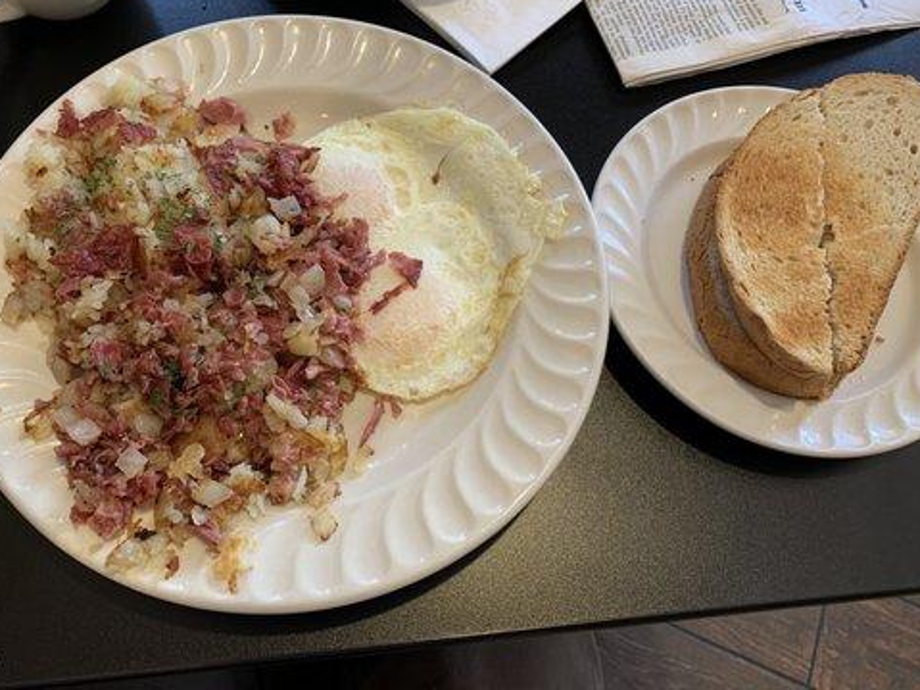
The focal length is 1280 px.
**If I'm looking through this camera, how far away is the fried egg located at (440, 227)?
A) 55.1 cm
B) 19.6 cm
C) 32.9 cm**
A) 55.1 cm

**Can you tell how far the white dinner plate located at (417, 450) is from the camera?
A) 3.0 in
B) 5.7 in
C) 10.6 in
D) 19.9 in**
D) 19.9 in

